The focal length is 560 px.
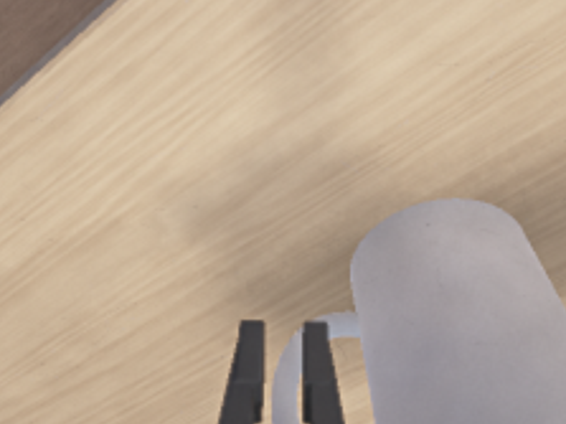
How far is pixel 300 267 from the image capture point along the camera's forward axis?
0.255m

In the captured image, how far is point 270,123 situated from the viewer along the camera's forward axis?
20.3 cm

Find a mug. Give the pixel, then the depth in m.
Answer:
(480, 410), 0.168 m

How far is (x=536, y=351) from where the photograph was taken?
0.585 ft

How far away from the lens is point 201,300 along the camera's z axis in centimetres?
26.7
